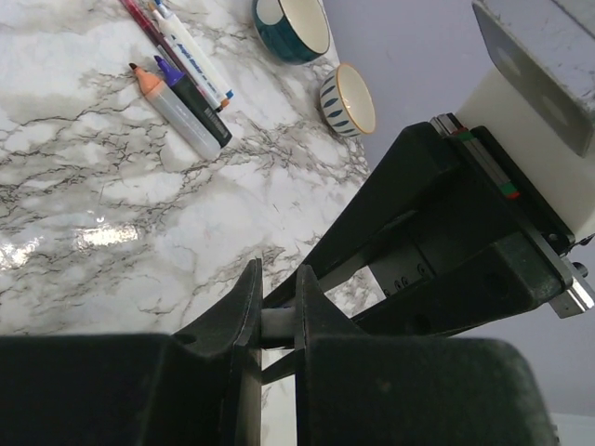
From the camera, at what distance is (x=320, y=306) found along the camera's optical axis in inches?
3.87

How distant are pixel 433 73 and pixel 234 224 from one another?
472 mm

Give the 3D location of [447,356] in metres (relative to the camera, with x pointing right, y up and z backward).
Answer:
(0.013, -0.012, -0.033)

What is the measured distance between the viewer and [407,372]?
3.2 cm

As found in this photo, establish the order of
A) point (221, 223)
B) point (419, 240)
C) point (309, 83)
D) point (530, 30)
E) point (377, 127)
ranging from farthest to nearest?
point (377, 127), point (309, 83), point (221, 223), point (419, 240), point (530, 30)

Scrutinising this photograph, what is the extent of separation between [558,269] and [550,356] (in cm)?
61.8

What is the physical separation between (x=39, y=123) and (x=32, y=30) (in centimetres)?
7.0

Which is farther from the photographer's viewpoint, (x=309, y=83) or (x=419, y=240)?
(x=309, y=83)

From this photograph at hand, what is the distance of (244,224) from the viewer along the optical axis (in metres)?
0.379

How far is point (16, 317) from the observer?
212mm

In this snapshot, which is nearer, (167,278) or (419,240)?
(419,240)

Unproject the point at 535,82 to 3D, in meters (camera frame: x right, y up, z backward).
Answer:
(0.059, 0.037, -0.091)

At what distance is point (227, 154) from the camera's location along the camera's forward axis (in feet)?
1.251

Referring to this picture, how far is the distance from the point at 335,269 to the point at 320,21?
44.4cm

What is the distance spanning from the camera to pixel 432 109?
63.4 centimetres

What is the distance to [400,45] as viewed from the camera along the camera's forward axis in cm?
64.9

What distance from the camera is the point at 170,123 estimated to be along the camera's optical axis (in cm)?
33.1

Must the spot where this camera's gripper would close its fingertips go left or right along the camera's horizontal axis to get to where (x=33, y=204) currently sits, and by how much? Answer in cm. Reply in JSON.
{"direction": "left", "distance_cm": 16.5}

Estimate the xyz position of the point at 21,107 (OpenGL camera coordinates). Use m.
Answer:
(-0.185, 0.080, -0.239)

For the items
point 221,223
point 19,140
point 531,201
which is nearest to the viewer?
point 531,201

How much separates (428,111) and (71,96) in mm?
555

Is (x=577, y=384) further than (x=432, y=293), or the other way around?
(x=577, y=384)

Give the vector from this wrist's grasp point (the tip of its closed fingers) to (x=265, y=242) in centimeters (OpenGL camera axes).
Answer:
(-3.1, 0.2, -25.0)

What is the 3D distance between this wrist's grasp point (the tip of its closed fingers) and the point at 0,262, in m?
0.182

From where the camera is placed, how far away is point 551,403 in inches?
23.34

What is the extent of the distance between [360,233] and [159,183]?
8.74 inches

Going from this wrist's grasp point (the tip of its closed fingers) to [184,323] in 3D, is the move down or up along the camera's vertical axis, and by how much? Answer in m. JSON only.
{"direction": "down", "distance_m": 0.061}
